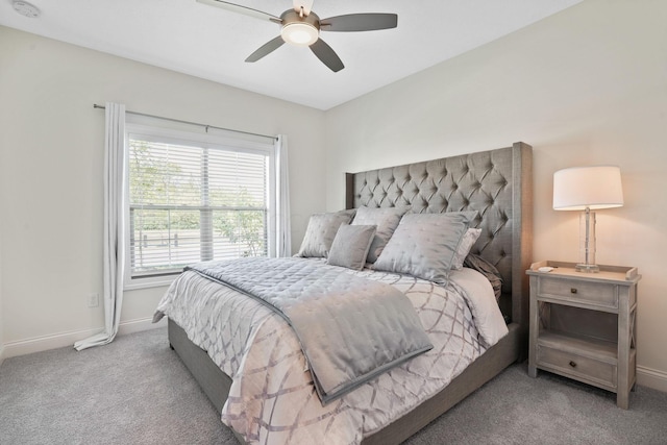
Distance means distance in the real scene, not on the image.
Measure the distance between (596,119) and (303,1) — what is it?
2150 mm

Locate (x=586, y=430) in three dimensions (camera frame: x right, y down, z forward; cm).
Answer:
(132, 109, 160)

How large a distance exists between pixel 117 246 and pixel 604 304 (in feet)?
12.6

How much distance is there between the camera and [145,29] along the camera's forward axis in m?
2.55

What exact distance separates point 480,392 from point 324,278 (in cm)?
125

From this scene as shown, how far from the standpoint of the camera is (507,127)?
8.59 feet

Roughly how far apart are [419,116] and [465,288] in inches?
79.9

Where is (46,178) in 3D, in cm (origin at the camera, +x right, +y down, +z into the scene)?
(-250, -38, 267)

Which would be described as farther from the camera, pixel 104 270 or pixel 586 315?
pixel 104 270

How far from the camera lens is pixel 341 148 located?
14.1ft

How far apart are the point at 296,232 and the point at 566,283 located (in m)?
3.06

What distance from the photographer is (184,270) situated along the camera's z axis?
103 inches

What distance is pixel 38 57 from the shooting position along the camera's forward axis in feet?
8.66

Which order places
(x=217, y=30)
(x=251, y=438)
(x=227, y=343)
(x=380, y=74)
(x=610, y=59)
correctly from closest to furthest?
(x=251, y=438), (x=227, y=343), (x=610, y=59), (x=217, y=30), (x=380, y=74)

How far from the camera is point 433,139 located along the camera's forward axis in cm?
316

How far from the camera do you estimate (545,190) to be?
7.89ft

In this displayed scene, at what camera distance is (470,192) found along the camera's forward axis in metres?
2.68

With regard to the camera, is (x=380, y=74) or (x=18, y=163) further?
(x=380, y=74)

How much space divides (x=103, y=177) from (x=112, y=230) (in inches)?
19.9

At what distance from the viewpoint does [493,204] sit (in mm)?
2533

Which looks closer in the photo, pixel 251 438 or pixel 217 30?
pixel 251 438

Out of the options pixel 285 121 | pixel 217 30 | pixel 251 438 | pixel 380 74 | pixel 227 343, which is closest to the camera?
pixel 251 438

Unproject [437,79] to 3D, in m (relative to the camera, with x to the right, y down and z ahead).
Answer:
(1.05, -1.45, 3.11)
